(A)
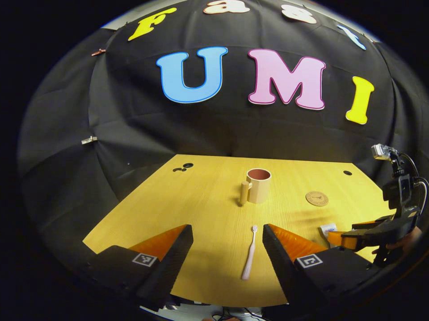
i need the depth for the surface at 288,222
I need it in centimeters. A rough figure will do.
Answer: ~31 cm
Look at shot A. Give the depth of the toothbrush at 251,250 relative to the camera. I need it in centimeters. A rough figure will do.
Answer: ~25 cm
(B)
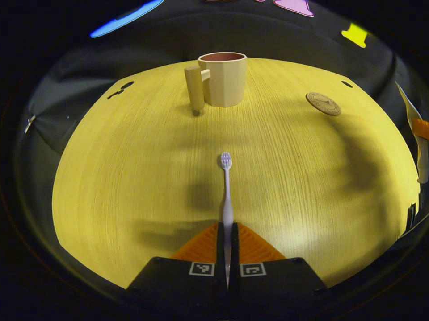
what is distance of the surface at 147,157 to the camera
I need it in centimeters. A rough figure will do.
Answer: ~19 cm
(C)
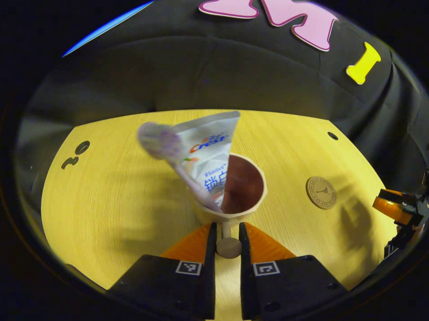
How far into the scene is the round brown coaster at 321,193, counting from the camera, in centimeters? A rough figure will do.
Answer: ~23 cm
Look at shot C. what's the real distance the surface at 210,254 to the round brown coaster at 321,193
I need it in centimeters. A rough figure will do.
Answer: ~26 cm
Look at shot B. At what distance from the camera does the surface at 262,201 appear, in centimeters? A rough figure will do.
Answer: ~14 cm
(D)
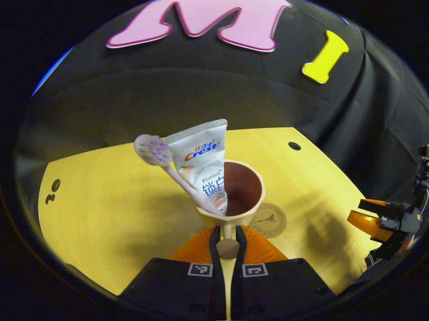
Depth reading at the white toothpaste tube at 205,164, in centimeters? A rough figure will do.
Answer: ~11 cm
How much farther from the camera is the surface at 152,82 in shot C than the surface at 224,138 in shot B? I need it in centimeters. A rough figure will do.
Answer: 7 cm
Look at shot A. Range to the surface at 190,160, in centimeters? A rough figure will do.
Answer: ~73 cm
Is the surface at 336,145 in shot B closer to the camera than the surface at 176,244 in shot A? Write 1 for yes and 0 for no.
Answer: 0
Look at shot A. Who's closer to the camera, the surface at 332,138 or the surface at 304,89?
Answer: the surface at 304,89
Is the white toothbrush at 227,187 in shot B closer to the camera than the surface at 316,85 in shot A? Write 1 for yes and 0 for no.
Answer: 1
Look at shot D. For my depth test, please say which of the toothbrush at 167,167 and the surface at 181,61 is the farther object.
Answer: the surface at 181,61
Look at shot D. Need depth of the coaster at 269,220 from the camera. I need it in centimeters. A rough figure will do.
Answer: ~24 cm
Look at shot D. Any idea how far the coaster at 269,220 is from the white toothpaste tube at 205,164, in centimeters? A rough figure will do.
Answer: ~21 cm
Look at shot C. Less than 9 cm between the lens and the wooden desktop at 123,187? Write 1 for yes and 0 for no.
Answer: 0
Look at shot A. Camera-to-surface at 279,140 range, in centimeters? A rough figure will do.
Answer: ~63 cm
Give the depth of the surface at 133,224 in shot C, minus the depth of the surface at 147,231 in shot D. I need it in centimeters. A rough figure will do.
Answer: -5 cm
